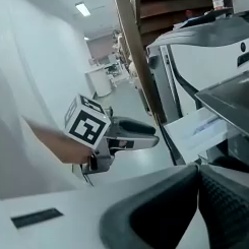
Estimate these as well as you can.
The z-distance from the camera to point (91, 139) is 12.3 inches.
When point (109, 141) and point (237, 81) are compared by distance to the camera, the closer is point (109, 141).
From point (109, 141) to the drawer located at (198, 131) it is 9.4 inches.
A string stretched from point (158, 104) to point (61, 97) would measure 61.6 inches.
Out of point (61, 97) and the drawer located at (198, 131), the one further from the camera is point (61, 97).
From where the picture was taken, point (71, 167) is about 78.5 inches away.
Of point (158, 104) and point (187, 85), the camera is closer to point (187, 85).
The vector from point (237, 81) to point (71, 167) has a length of 78.2 inches.
